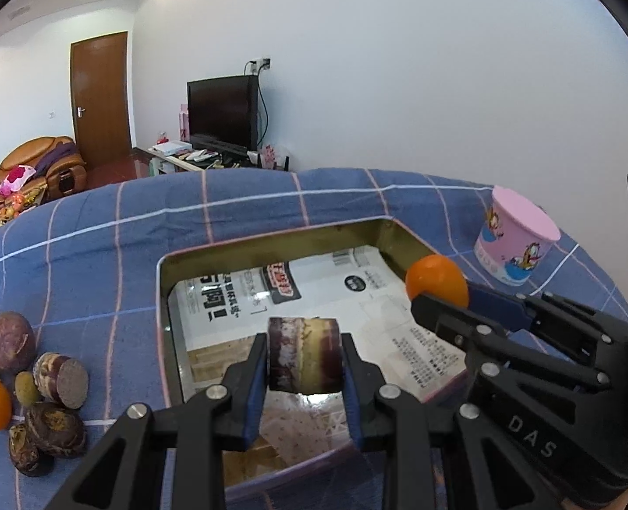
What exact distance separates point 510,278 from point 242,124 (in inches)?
58.60

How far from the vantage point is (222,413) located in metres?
0.065

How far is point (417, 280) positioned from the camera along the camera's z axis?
0.460ft

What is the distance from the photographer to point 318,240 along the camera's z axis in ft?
0.742

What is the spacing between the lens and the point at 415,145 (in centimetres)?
97.1

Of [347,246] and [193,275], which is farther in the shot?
[347,246]

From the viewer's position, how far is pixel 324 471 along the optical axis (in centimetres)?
10.7

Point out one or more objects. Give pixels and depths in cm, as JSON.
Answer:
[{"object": "tin tray", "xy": [162, 306], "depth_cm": 13.6}, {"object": "paper liner", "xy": [367, 306], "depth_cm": 20.9}, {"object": "blue checked cloth", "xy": [91, 254], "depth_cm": 18.7}]

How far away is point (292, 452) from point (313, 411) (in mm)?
29

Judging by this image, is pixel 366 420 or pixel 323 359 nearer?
pixel 366 420

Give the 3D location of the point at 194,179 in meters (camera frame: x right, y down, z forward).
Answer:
(-0.116, -0.076, 0.237)

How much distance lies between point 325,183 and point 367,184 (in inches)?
1.95

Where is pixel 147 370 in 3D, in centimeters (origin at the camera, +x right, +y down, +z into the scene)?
(-10.9, 7.4, 13.9)

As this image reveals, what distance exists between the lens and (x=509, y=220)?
0.752ft

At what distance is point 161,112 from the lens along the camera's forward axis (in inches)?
90.14

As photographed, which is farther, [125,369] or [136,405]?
[125,369]

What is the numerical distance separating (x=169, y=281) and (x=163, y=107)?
9.869 feet

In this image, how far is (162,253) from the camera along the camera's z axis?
8.20 inches
